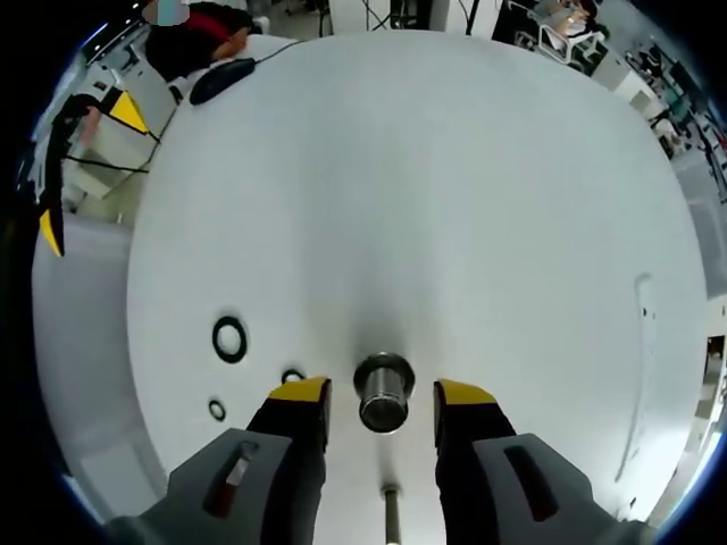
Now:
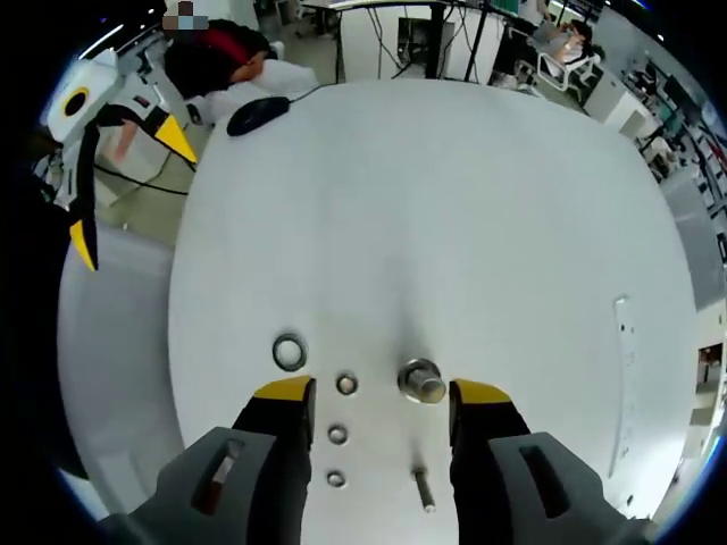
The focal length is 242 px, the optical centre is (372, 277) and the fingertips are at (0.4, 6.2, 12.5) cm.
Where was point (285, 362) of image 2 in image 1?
[226, 350]
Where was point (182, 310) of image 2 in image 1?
[139, 296]
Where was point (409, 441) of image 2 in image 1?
[377, 455]
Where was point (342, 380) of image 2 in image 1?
[289, 376]
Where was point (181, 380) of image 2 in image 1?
[142, 372]
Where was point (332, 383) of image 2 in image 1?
[280, 379]
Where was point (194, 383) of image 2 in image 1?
[156, 375]
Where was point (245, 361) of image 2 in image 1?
[198, 348]
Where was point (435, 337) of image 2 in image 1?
[420, 326]
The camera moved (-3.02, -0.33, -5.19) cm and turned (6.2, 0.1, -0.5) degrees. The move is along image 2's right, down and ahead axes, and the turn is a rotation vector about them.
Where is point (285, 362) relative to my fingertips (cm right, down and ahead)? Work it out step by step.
Match in image 1: (226, 350)
Lens distortion: too large to triangulate
Estimated depth ≈ 20.0 cm
Right of the camera ≈ -8.0 cm
Down from the camera ≈ 7.7 cm
Offset = (right, down, depth) - fingertips = (-8.0, 7.7, 20.0) - (0.4, 6.2, 12.5) = (-8.4, 1.5, 7.5) cm
Between the fingers? no
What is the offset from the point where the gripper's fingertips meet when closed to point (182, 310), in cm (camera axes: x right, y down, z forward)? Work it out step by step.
Match in image 1: (139, 296)
Lens distortion: too large to triangulate
Estimated depth ≈ 21.7 cm
Right of the camera ≈ -22.3 cm
Down from the camera ≈ 3.8 cm
Offset = (right, down, depth) - fingertips = (-22.3, 3.8, 21.7) - (0.4, 6.2, 12.5) = (-22.7, -2.4, 9.2) cm
Between the fingers? no
